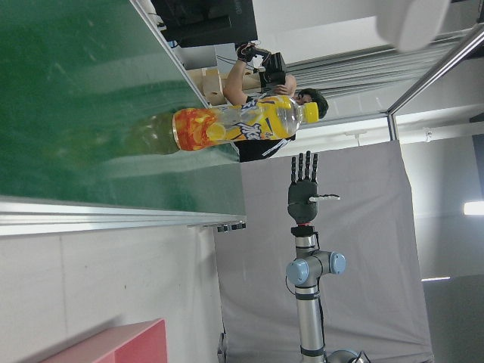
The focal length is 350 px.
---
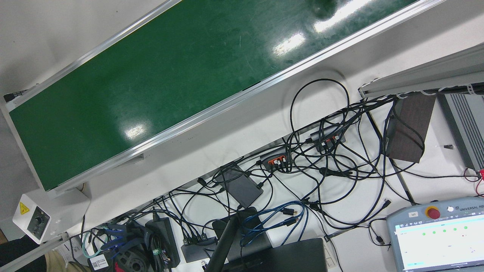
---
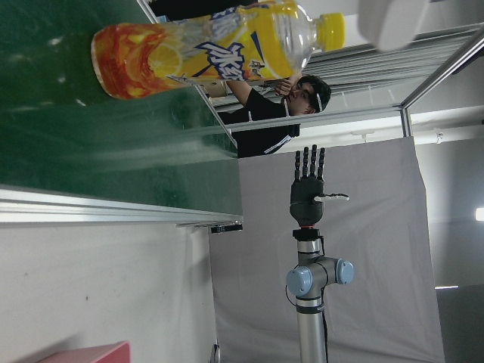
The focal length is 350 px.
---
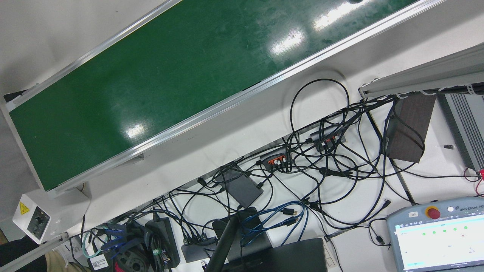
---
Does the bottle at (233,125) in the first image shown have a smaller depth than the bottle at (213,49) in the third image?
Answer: No.
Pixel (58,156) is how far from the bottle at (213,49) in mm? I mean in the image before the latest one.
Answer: Around 152 millimeters.
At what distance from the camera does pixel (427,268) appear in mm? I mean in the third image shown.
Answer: Around 1424 millimeters.
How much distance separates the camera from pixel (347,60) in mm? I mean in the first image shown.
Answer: Around 2652 millimeters.
